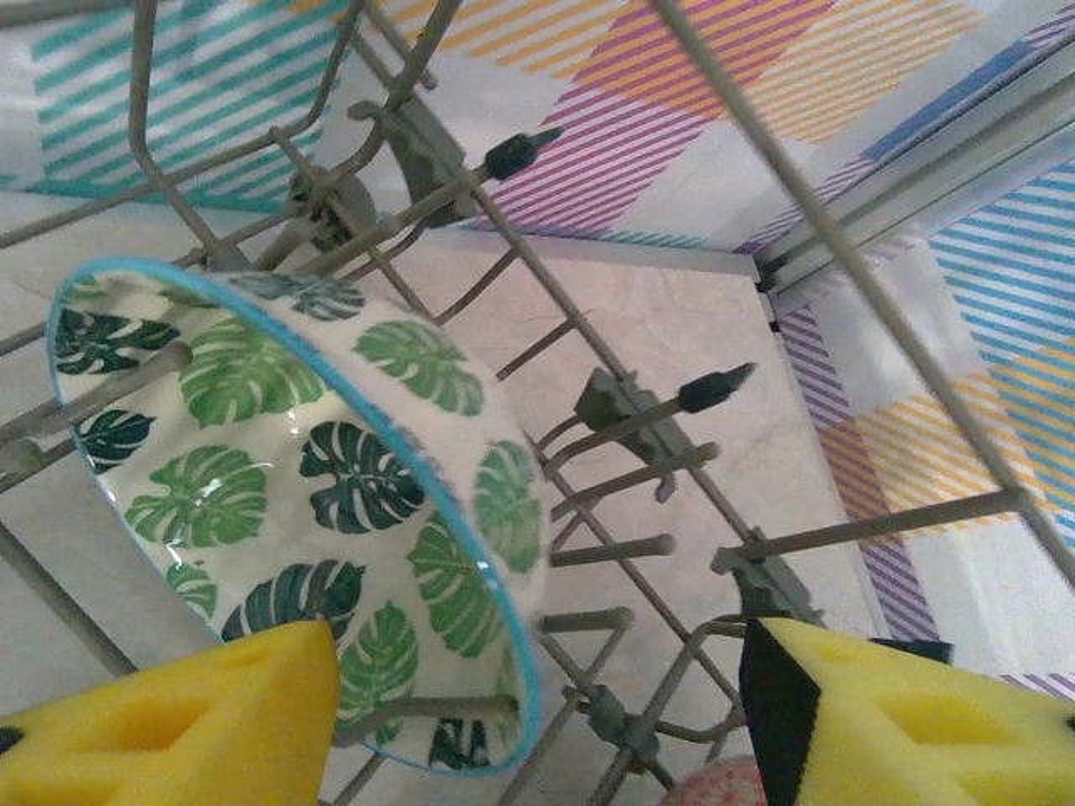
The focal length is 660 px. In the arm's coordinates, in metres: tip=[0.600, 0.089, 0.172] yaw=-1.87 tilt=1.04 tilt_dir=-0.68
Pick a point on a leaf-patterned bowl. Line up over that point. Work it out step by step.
Leaf-patterned bowl: at (333, 469)
Going straight down, the gripper lands at: (517, 658)
Offset right in the image ~ -0.010 m
Offset up in the image ~ 0.057 m
Image right, in the arm's axes = (cos(yaw), sin(yaw)) = (cos(-1.87), sin(-1.87)) = (-0.295, -0.956)
Image up, in the arm's axes = (-sin(yaw), cos(yaw)) = (0.956, -0.295)
Move = offset right * image right + offset up * image up = -0.010 * (-0.295, -0.956) + 0.057 * (0.956, -0.295) = (0.057, -0.007) m
Goal = tip + move = (0.600, 0.089) + (0.057, -0.007) = (0.657, 0.082) m
Length of the move = sqrt(0.057**2 + (-0.007)**2) = 0.057 m
Lined up before the move (within 0.02 m)? 0.057 >= 0.02, so no
